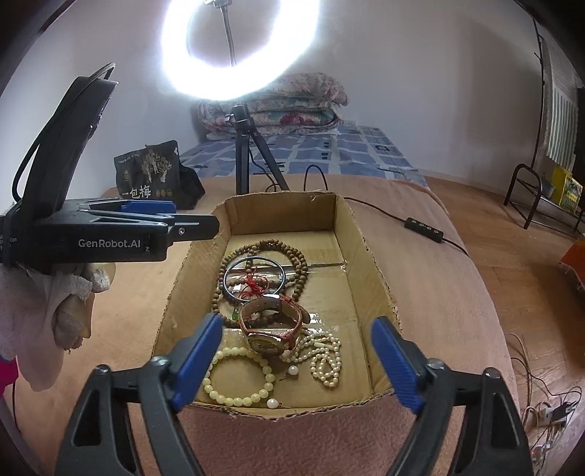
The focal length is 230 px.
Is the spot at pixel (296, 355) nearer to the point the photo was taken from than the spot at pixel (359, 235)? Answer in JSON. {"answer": true}
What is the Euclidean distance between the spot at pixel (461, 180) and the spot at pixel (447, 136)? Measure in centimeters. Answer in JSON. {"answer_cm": 37.9}
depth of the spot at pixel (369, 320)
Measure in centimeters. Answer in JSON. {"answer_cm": 18.7}
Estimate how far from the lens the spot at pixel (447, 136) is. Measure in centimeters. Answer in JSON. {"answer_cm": 116.4}
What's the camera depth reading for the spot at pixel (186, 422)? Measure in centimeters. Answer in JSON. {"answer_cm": 13.7}
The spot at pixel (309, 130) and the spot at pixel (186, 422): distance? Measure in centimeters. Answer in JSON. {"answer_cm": 112.3}
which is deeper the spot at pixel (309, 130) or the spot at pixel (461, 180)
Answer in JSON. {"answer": "spot at pixel (461, 180)"}
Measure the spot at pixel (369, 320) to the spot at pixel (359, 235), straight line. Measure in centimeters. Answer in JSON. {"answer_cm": 8.7}
